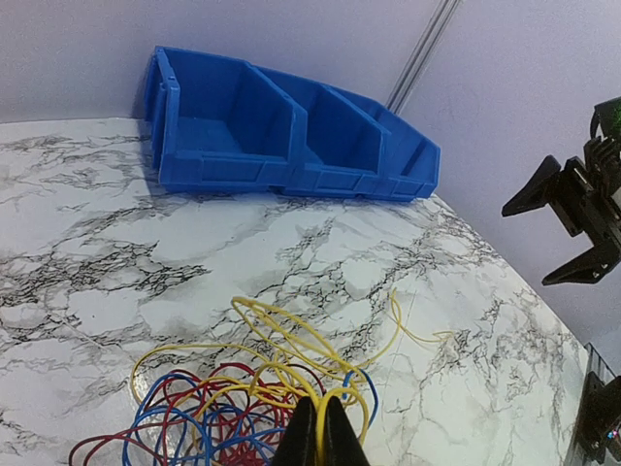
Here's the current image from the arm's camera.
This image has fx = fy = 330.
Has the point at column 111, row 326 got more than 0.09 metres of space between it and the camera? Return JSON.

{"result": true}

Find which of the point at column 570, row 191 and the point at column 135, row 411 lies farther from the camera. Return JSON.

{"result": "point at column 570, row 191"}

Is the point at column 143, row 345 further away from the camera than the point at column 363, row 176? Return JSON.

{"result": false}

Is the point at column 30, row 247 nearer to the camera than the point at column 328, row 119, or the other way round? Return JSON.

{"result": "point at column 30, row 247"}

